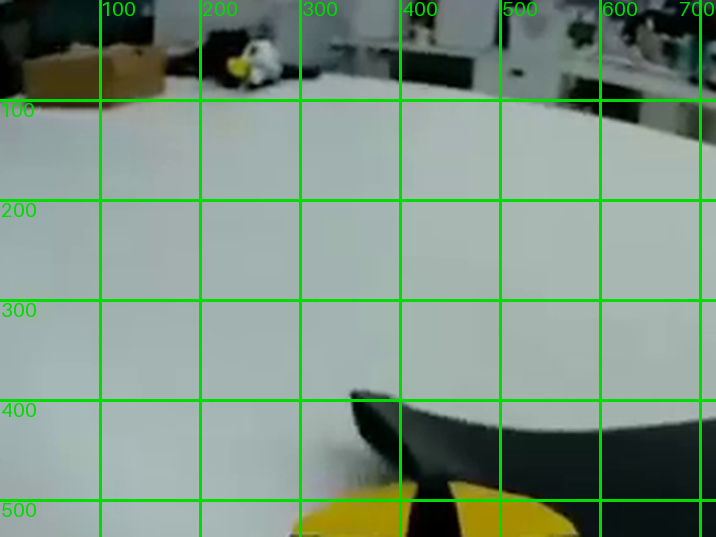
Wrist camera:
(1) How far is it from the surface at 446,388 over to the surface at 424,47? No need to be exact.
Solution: A straight line from the surface at 446,388 to the surface at 424,47 would be 235 centimeters long.
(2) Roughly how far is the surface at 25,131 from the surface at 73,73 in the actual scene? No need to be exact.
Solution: From the surface at 25,131 to the surface at 73,73 it is 15 centimeters.
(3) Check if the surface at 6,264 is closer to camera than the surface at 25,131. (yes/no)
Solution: yes
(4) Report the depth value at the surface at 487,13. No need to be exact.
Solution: Seen from the camera, the surface at 487,13 lies at a depth of 208 centimeters.
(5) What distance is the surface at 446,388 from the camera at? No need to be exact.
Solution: The z-distance from the camera to the surface at 446,388 is 23 centimeters.
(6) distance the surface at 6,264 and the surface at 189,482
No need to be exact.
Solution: In the real scene, the surface at 6,264 and the surface at 189,482 are separated by 27 centimeters, point to point.
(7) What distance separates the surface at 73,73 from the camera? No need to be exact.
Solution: The surface at 73,73 has a depth from the camera of 78 centimeters.
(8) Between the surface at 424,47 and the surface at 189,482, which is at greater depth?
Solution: For the surface at 424,47 versus the surface at 189,482, the deeper object is the surface at 424,47.
